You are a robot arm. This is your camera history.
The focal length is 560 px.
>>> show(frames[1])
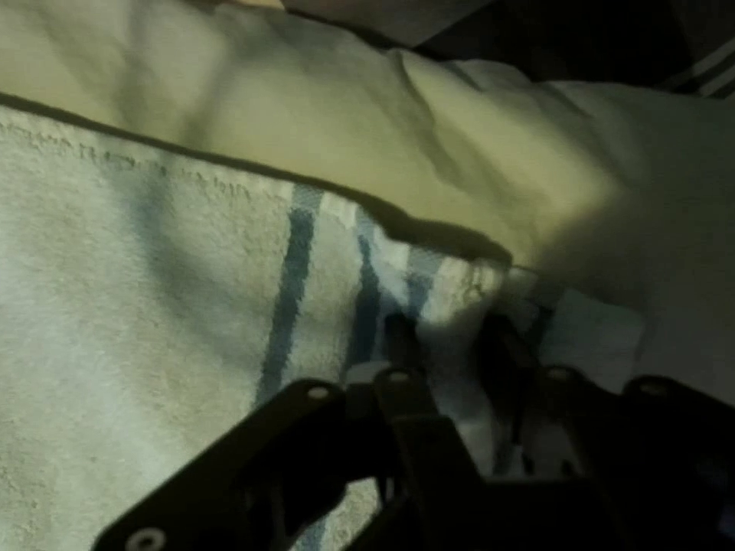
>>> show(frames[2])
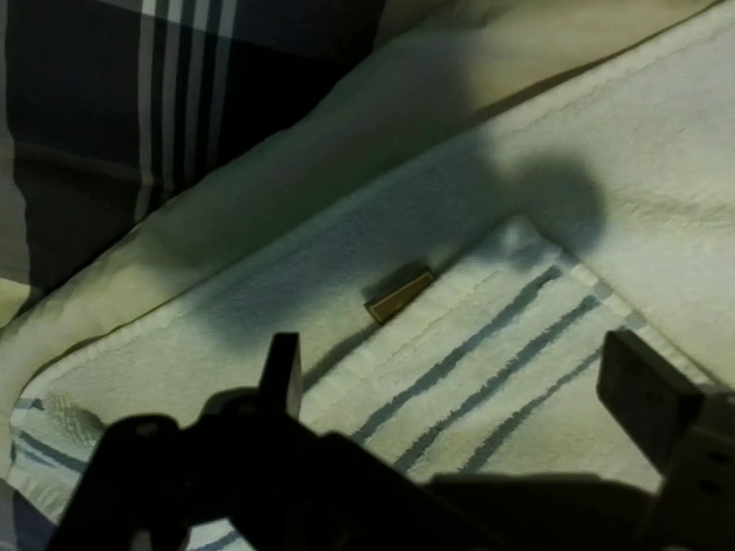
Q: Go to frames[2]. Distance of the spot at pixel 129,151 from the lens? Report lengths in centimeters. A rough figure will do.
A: 26
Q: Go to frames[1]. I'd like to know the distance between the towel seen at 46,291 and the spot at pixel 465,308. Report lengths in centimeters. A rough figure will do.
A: 14
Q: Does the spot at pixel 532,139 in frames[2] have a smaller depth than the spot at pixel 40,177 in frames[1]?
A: no
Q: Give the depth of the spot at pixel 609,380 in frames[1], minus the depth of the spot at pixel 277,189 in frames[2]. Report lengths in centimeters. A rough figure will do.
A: -8
